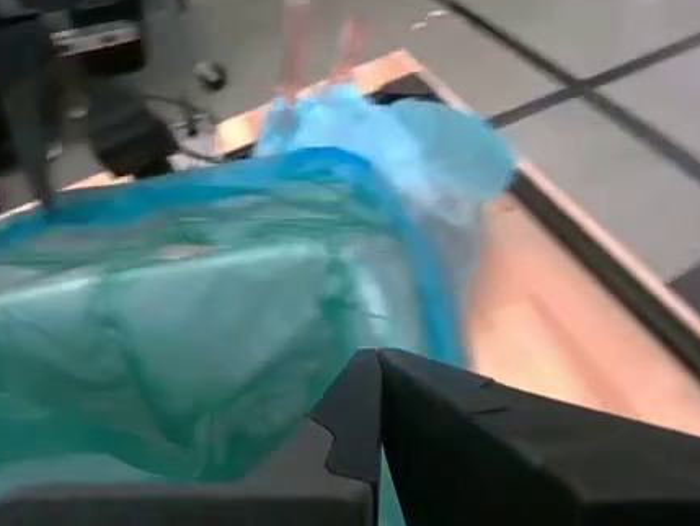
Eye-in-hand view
Any idea how far pixel (567, 110) is from pixel (265, 59) (cm)? Digits only.
144.7
Estimate the distance that separates pixel (224, 340) and pixel (325, 97). Measure in cm. Digits only.
44.7
More than 10 centimeters between the camera and pixel (126, 324)? (Y/N)
Y
Am I right that pixel (325, 97) is closer to the camera than pixel (173, 397), or not? (Y/N)
N
What's the depth of pixel (224, 340) in this frame (cm)? Digits only.
19.9
Along the viewing direction, how far away is pixel (270, 48) (cm)? Digits only.
266.4
How far is pixel (265, 59) from where the picture was taken (cm)? Digits only.
259.7
